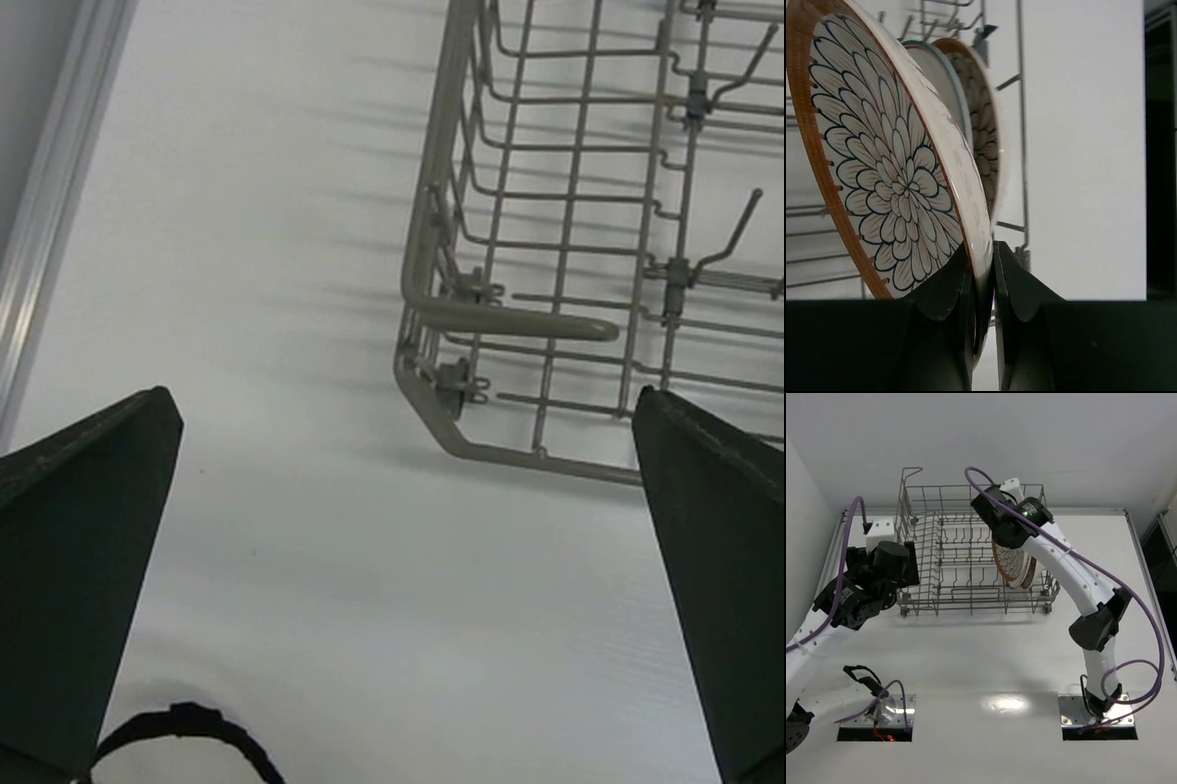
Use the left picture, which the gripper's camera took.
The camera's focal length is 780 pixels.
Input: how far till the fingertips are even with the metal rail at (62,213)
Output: 0.301m
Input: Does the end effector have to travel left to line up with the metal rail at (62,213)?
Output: yes
